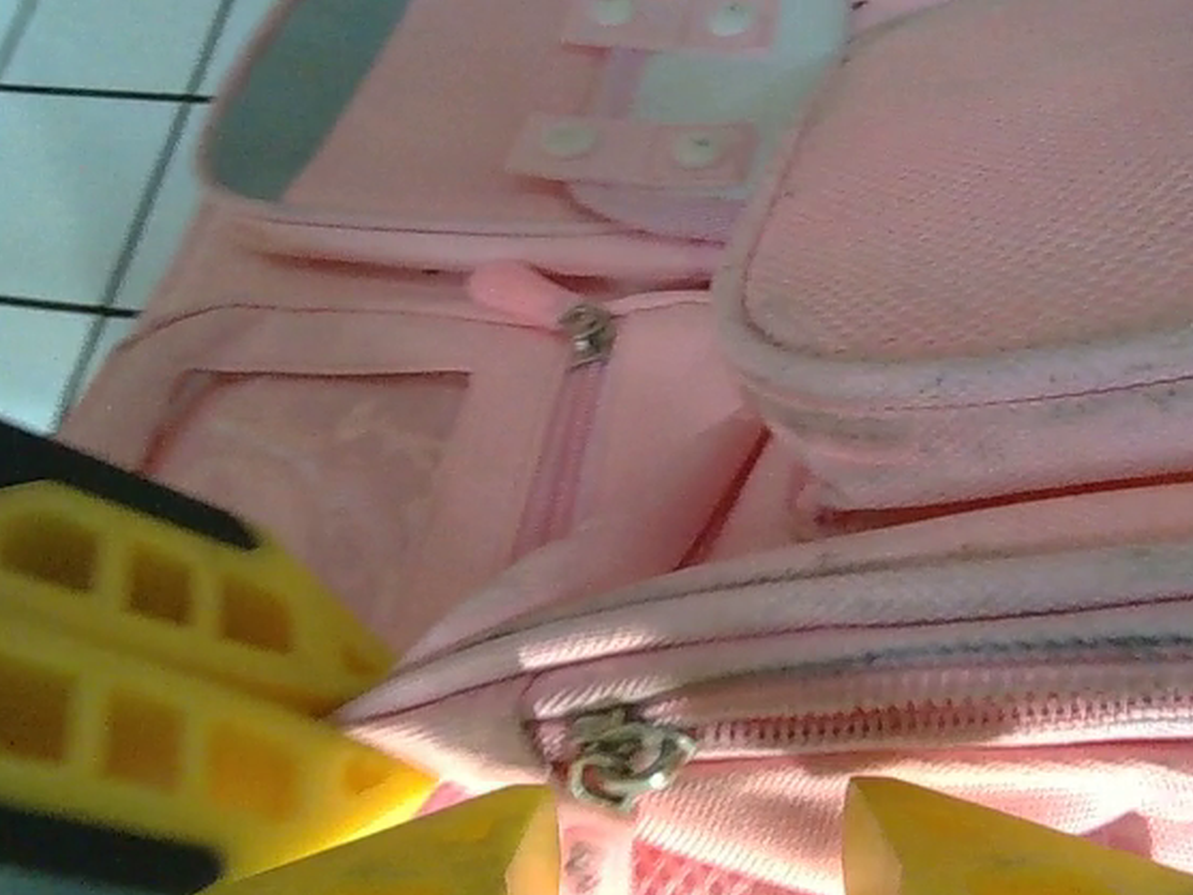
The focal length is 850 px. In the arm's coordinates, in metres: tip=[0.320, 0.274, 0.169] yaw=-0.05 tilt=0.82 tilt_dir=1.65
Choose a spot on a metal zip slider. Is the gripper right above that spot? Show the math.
Metal zip slider: pixel (615, 754)
Where the gripper would land: (709, 827)
Error right in the picture: about -0.008 m
Error up in the picture: about 0.008 m
Picture right, in the arm's axes = (cos(yaw), sin(yaw)) = (cos(-0.05), sin(-0.05)) = (0.999, -0.050)
Picture up, in the arm's axes = (-sin(yaw), cos(yaw)) = (0.050, 0.999)
Move = error right * picture right + error up * picture up = -0.008 * (0.999, -0.050) + 0.008 * (0.050, 0.999) = (-0.008, 0.008) m
Goal = tip + move = (0.320, 0.274) + (-0.008, 0.008) = (0.312, 0.282) m
Length of the move = sqrt((-0.008)^2 + 0.008^2) = 0.011 m
Lined up (within 0.02 m)? 0.011 < 0.02, so yes
